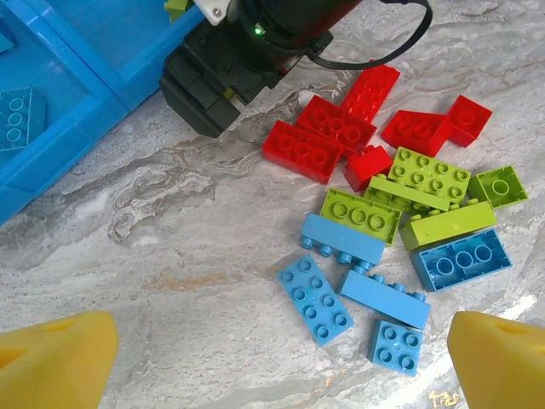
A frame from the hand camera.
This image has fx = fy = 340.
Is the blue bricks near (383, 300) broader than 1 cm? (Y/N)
Y
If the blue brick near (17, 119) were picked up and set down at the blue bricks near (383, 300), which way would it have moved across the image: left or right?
Right
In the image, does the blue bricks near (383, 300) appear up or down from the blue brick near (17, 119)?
Down
